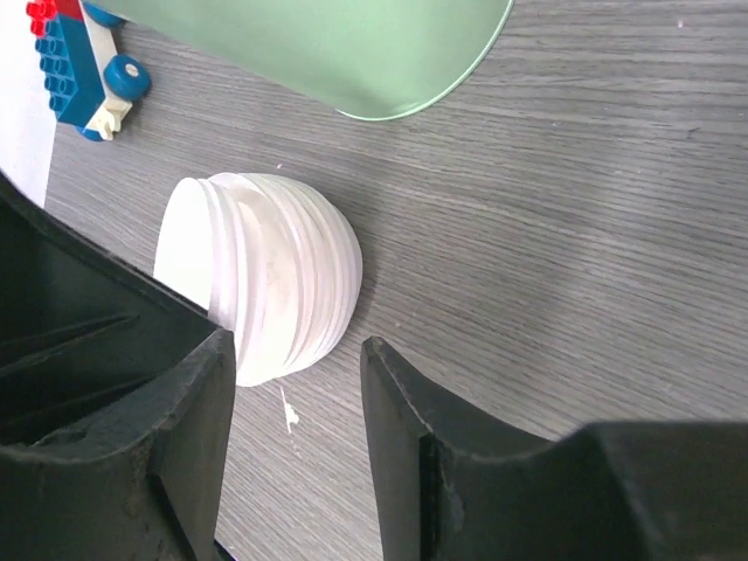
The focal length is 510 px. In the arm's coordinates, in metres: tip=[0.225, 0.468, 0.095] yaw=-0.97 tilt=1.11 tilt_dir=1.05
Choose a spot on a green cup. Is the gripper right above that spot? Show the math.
Green cup: pixel (373, 55)
Going straight down, the gripper lands at: (425, 339)
Gap right in the image ≈ 0.011 m, ignoring height (the point only appears left of the landing spot because of the viewpoint)
Gap up in the image ≈ 0.097 m
Image right, in the arm's axes = (cos(yaw), sin(yaw)) = (cos(-0.97), sin(-0.97)) = (0.565, -0.825)
Image up, in the arm's axes = (-sin(yaw), cos(yaw)) = (0.825, 0.565)
Move = gap right * image right + gap up * image up = 0.011 * (0.565, -0.825) + 0.097 * (0.825, 0.565) = (0.086, 0.046) m
Target = tip + move = (0.225, 0.468) + (0.086, 0.046) = (0.311, 0.514) m
Length of the move = sqrt(0.086^2 + 0.046^2) = 0.098 m
Lined up (within 0.02 m)? 0.098 >= 0.02, so no
